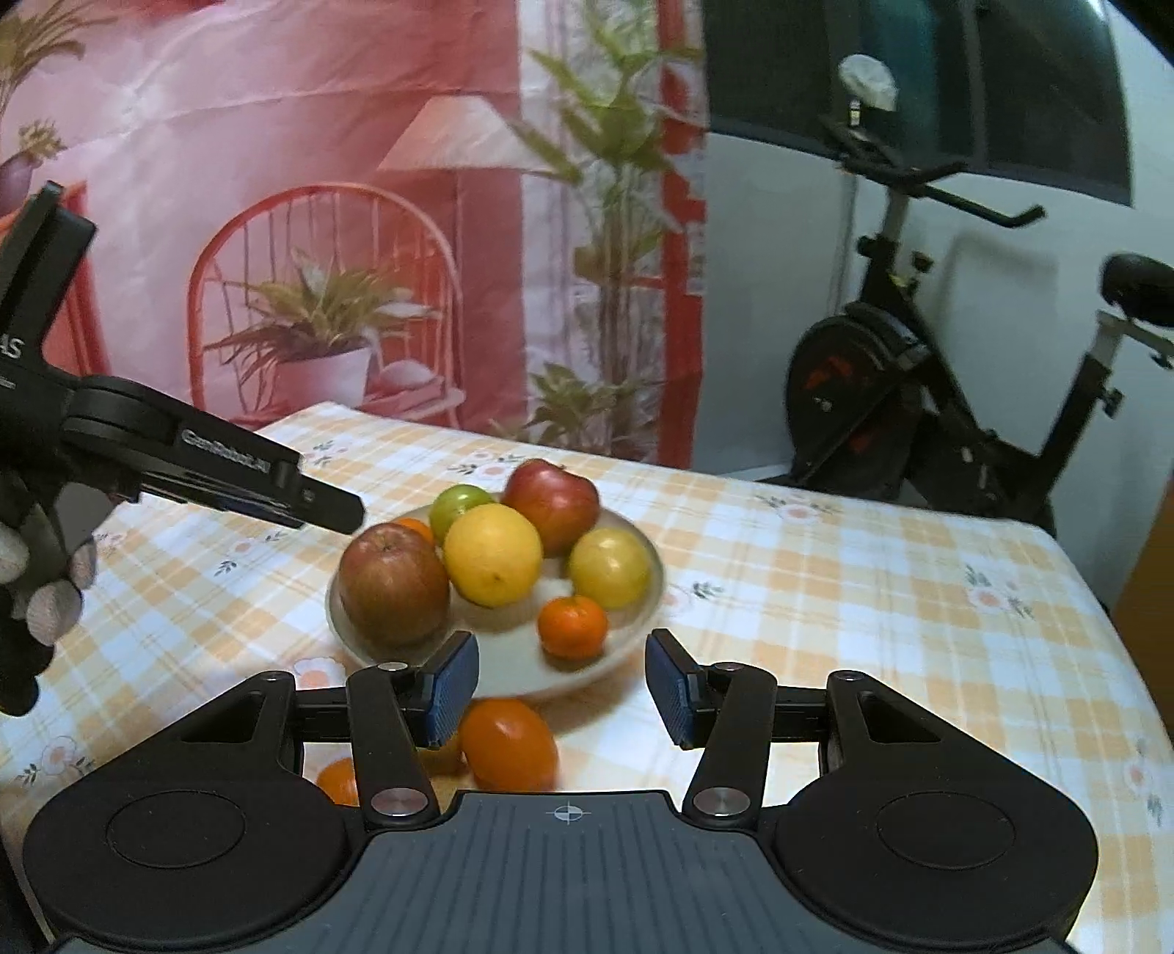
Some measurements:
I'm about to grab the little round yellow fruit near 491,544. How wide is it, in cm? 5.4cm.
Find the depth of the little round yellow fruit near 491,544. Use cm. 29.2cm.
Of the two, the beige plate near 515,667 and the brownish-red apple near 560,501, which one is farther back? The brownish-red apple.
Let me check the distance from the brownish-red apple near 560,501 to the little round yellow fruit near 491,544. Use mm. 59mm.
